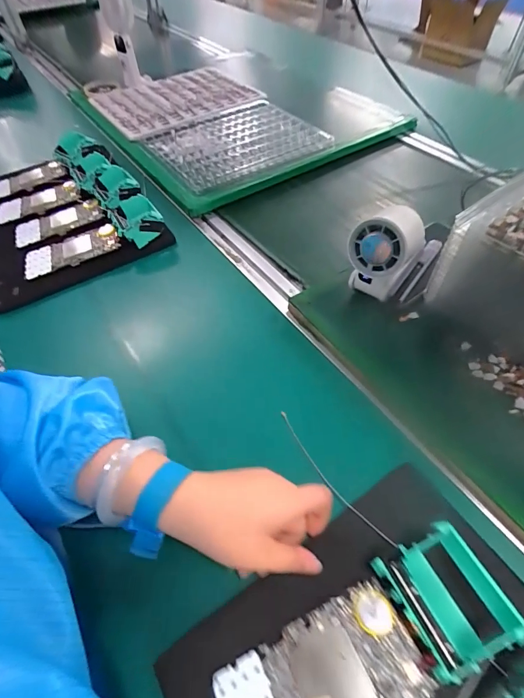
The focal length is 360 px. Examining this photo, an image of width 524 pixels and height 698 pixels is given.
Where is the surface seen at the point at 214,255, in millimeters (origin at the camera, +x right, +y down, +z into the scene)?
(-67, -132, 514)

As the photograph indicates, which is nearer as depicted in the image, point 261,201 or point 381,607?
point 381,607

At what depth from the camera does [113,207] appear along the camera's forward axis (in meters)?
0.548

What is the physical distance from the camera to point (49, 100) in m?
0.991

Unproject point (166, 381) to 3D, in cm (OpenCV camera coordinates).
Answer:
(-12.8, 4.3, 49.0)

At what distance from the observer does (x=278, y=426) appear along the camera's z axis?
0.444 m

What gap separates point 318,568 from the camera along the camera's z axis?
270 millimetres

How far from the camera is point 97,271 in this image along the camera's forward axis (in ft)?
1.678

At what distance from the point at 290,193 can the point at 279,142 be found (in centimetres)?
13.4

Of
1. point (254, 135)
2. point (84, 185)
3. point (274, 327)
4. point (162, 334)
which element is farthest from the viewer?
point (254, 135)

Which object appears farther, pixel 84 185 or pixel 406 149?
pixel 406 149

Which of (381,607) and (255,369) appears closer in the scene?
(381,607)

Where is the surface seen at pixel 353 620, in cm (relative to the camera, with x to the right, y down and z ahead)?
(6.2, 18.5, 24.8)

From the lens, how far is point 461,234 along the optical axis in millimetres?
348

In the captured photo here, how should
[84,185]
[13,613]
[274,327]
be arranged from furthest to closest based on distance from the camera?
1. [84,185]
2. [274,327]
3. [13,613]

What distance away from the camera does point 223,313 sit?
47.9 centimetres

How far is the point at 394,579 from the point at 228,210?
0.534 metres

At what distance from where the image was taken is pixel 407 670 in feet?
0.753

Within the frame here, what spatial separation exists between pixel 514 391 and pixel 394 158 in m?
0.576

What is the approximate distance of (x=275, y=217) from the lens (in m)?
0.615

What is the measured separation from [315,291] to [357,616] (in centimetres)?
32.6

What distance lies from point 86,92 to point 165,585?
3.529ft

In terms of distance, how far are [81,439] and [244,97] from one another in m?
0.943
